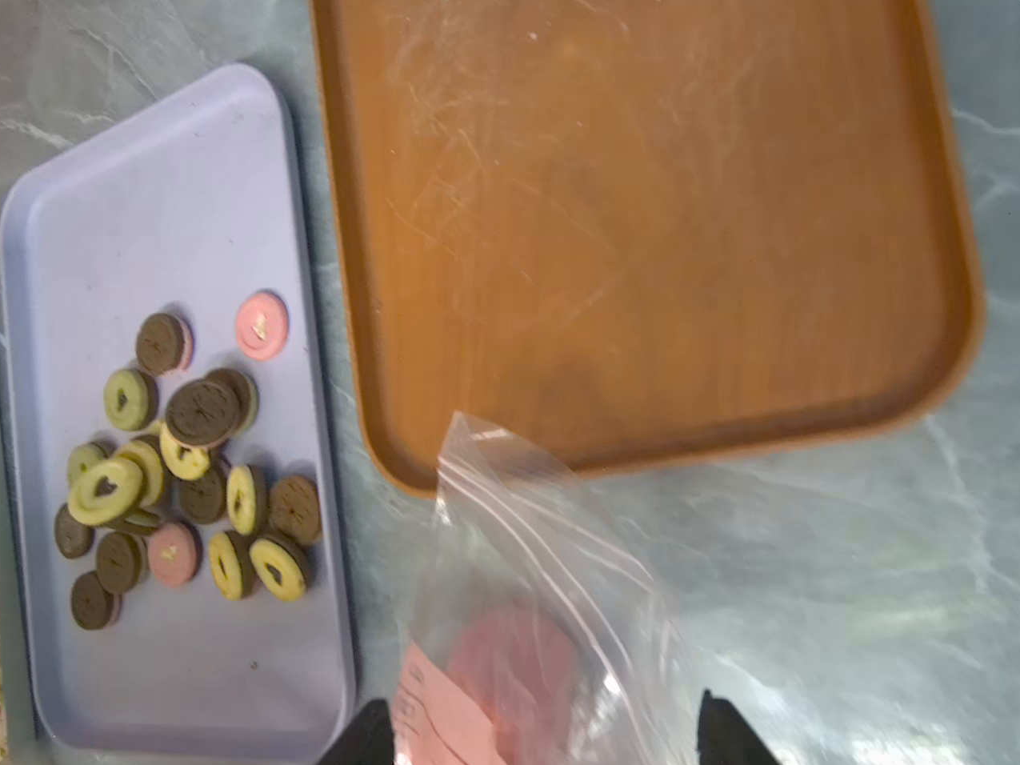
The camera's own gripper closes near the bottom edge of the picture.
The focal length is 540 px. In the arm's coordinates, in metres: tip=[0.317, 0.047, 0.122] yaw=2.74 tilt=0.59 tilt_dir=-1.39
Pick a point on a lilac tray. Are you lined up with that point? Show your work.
Lilac tray: pixel (156, 219)
Spot straight below the gripper: (655, 576)
Gap right in the image ≈ -0.268 m
Gap up in the image ≈ 0.156 m
Image right, in the arm's axes = (cos(yaw), sin(yaw)) = (cos(2.74), sin(2.74)) = (-0.920, 0.391)
Image up, in the arm's axes = (-sin(yaw), cos(yaw)) = (-0.391, -0.920)
Move = gap right × image right + gap up × image up = -0.268 × (-0.920, 0.391) + 0.156 × (-0.391, -0.920) = (0.186, -0.248) m
Goal = tip + move = (0.317, 0.047) + (0.186, -0.248) = (0.503, -0.201) m
Length of the move = √(0.186² + (-0.248)²) = 0.310 m
Lined up (within 0.02 m)? 0.310 ≥ 0.02, so no
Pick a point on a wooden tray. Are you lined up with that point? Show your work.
Wooden tray: pixel (657, 239)
Spot straight below the gripper: (655, 576)
Gap right in the image ≈ 0.002 m
Gap up in the image ≈ 0.116 m
Image right, in the arm's axes = (cos(yaw), sin(yaw)) = (cos(2.74), sin(2.74)) = (-0.920, 0.391)
Image up, in the arm's axes = (-sin(yaw), cos(yaw)) = (-0.391, -0.920)
Move = gap right × image right + gap up × image up = 0.002 × (-0.920, 0.391) + 0.116 × (-0.391, -0.920) = (-0.047, -0.106) m
Goal = tip + move = (0.317, 0.047) + (-0.047, -0.106) = (0.270, -0.059) m
Length of the move = √((-0.047)² + (-0.106)²) = 0.116 m
Lined up (within 0.02 m)? 0.116 ≥ 0.02, so no
